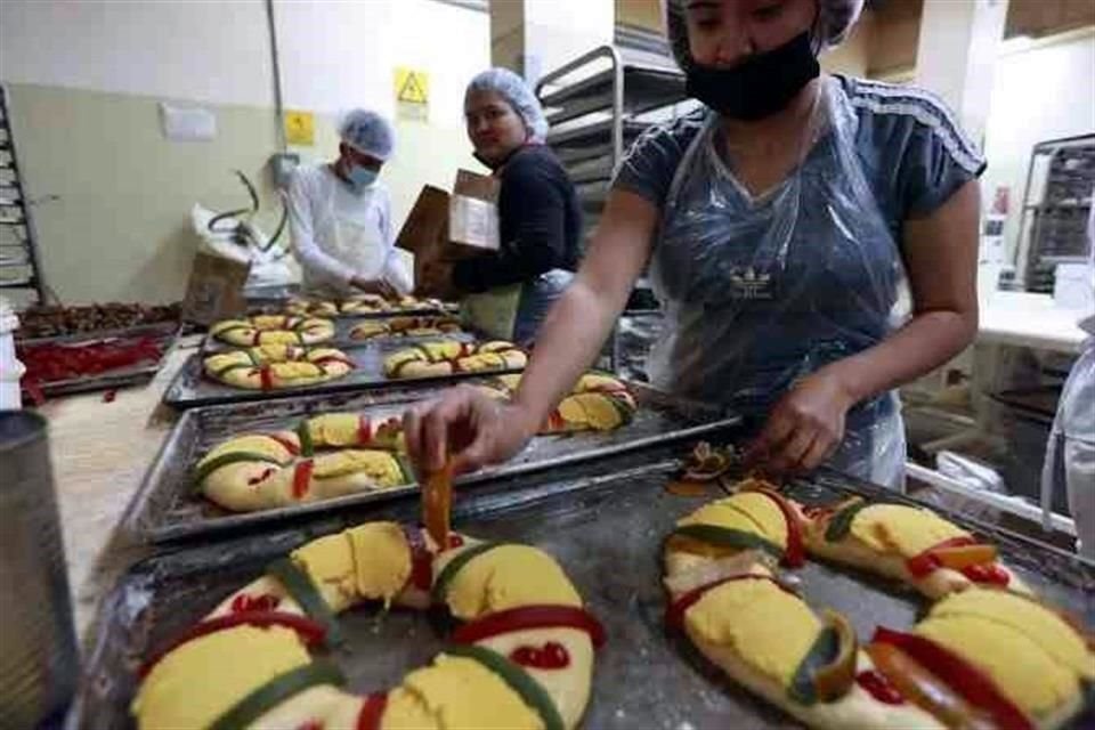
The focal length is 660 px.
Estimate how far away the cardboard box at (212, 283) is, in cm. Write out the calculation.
Endpoints: (207, 250), (207, 326)
True span ≈ 24.7 cm
Span in pixels = 326 - 250 = 76 px
Depth = focal length · true span / span in pixels = 660 · 24.7 / 76 = 214.5 cm
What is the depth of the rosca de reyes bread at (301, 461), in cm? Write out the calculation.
Endpoints: (193, 480), (402, 443)
True span ≈ 26.6 cm
Span in pixels = √((402 - 193)² + (480 - 443)²) = 212 px
Depth = focal length · true span / span in pixels = 660 · 26.6 / 212 = 82.8 cm
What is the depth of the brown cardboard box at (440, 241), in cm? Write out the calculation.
Endpoints: (441, 188), (441, 298)
True span ≈ 31.6 cm
Span in pixels = 298 - 188 = 110 px
Depth = focal length · true span / span in pixels = 660 · 31.6 / 110 = 189.6 cm
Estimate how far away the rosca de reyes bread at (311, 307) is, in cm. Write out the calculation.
Endpoints: (284, 305), (338, 311)
True span ≈ 19.7 cm
Span in pixels = √((338 - 284)² + (311 - 305)²) = 54 px
Depth = focal length · true span / span in pixels = 660 · 19.7 / 54 = 240.8 cm
